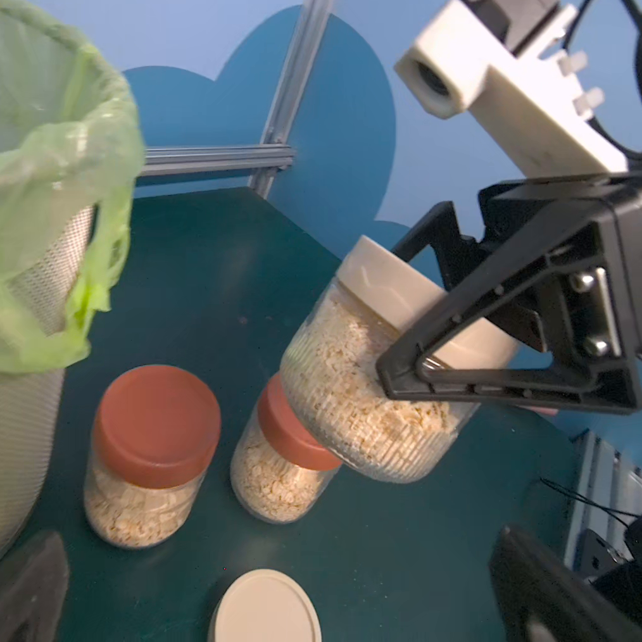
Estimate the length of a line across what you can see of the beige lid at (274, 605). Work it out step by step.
Real size ≈ 7.0 cm
Edge pixels: (218, 605), (312, 605)
Size in the image = 312 - 218 = 94 px
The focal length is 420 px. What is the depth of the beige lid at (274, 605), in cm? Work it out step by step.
Depth = focal length * real size / size in the image = 420 * 7.0 / 94 = 31.3 cm
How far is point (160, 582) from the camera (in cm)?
30.3
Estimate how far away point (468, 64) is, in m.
0.145
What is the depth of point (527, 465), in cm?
53.9
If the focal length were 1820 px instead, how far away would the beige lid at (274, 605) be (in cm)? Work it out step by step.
Depth = focal length * real size / size in the image = 1820 * 7.0 / 94 = 135.5 cm
